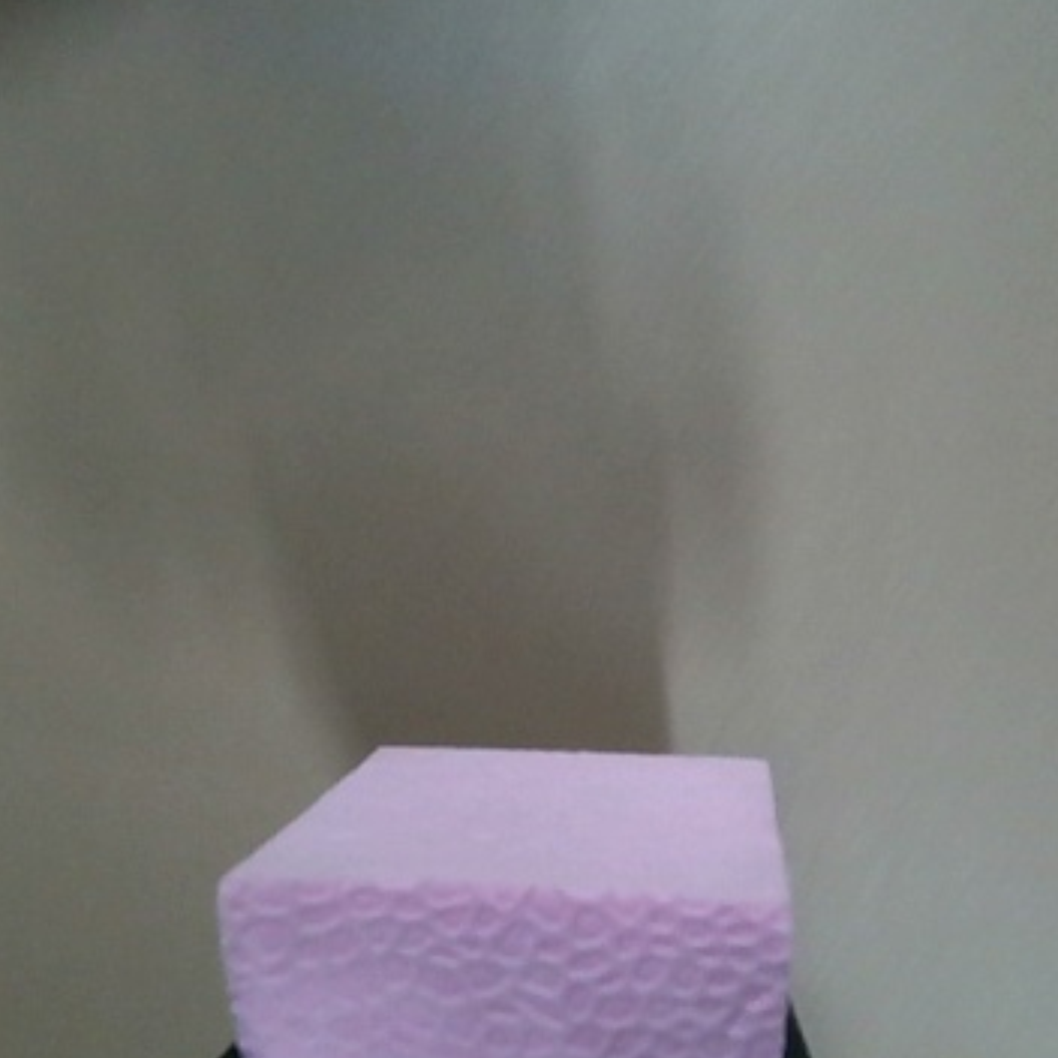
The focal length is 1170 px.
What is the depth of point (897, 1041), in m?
0.244
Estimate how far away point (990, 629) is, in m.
0.228
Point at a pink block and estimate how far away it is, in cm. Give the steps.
Position in the image: (512, 957)
Opposite edges: (238, 1039), (779, 1039)
Apparent size = 779 - 238 = 541 px
True size ~ 5.6 cm
Depth = focal length * true size / apparent size = 1170 * 5.6 / 541 = 12.1 cm
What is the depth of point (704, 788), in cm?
15.3
